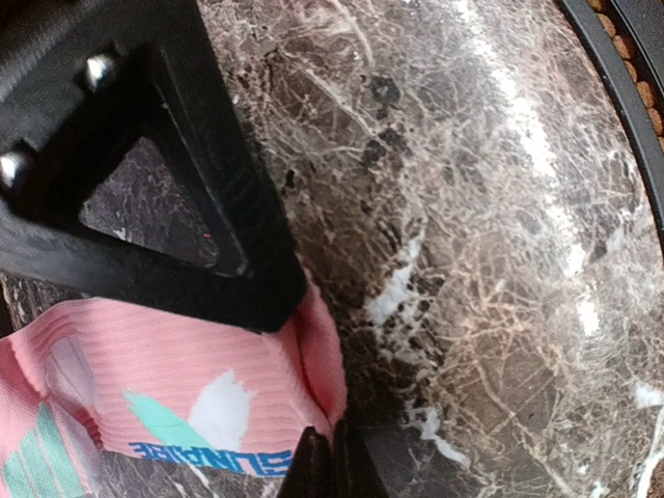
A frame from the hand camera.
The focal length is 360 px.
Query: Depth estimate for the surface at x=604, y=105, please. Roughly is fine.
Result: about 0.07 m
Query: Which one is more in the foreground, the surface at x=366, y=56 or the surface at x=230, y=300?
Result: the surface at x=230, y=300
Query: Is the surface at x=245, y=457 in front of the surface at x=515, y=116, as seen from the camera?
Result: no
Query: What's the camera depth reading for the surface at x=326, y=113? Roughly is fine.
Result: about 0.10 m
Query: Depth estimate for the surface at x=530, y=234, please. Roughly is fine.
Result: about 0.08 m
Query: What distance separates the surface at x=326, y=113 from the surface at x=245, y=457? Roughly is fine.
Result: about 0.12 m
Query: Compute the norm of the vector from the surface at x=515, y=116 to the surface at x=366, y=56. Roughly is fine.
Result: about 0.05 m
